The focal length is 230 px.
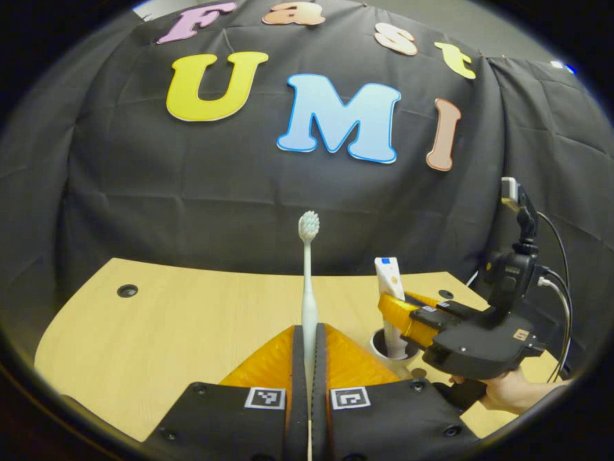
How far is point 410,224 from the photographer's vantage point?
2.617ft

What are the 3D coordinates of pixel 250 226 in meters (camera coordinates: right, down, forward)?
(-0.186, -0.016, 0.710)

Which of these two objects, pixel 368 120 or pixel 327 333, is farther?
pixel 368 120

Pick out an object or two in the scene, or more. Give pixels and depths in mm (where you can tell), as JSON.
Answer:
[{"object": "wooden desktop", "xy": [177, 337], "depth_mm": 337}, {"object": "white cup", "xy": [393, 346]}, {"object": "white toothbrush", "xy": [309, 282]}, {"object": "white toothpaste tube", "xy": [390, 282]}]

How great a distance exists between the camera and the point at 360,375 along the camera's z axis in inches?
2.83

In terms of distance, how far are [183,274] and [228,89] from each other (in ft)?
2.280

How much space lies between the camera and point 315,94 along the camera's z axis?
61.5cm

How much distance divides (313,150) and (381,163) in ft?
0.806

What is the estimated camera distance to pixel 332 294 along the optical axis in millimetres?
601

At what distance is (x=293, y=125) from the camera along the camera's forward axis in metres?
0.642

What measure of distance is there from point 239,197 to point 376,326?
58.1cm

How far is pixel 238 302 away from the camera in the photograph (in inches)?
19.89

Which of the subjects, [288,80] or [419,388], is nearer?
[419,388]

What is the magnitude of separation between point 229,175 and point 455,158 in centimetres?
88.8

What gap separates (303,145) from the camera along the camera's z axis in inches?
26.37

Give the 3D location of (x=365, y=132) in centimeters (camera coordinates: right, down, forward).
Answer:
(20.0, -37.9, 67.1)

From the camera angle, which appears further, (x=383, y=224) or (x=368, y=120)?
(x=383, y=224)

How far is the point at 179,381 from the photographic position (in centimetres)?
23.3
